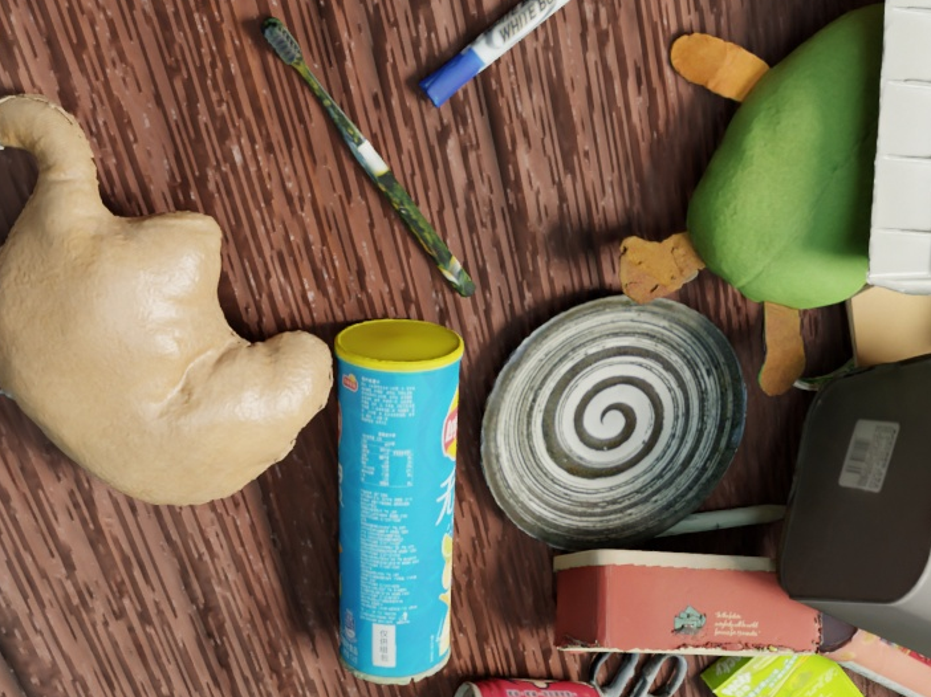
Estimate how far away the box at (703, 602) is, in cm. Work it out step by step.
Edges: (556, 606), (820, 614)
Actual span across the view: about 17.5 cm
Span in the image = sqrt((820 - 556)^2 + (614 - 606)^2) = 264 px
Focal length: about 1220 px
Depth = focal length * actual span / span in the image = 1220 * 17.5 / 264 = 80.9 cm
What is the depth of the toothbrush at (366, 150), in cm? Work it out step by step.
Edges: (265, 19), (471, 295)
Actual span across the view: about 18.8 cm
Span in the image = sqrt((471 - 265)^2 + (295 - 19)^2) = 344 px
Depth = focal length * actual span / span in the image = 1220 * 18.8 / 344 = 66.7 cm
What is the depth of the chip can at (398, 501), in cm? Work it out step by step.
Edges: (398, 319), (398, 683)
Actual span across the view: about 21.5 cm
Span in the image = 683 - 319 = 364 px
Depth = focal length * actual span / span in the image = 1220 * 21.5 / 364 = 72.1 cm
